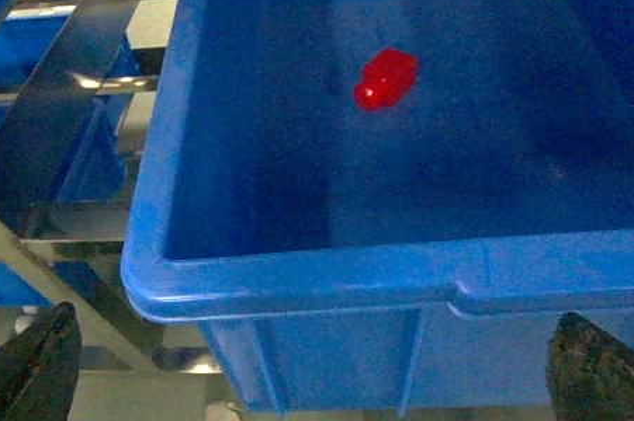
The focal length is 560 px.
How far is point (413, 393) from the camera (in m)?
0.30
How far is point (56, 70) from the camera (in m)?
0.56
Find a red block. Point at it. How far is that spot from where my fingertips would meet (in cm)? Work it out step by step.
Where the fingertips would meet: at (308, 322), depth ≈ 10.1 cm
Red block: at (383, 77), depth ≈ 49.3 cm
Ahead = object depth - fingertip depth = 49.3 - 10.1 = 39.2 cm
Right of the fingertips ≈ 10.0 cm
Down from the fingertips ≈ -12.7 cm
Total distance = √(ahead² + right² + down²) = √(39.2² + 10.0² + (-12.7)²) = 42.4 cm
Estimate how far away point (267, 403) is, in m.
0.33
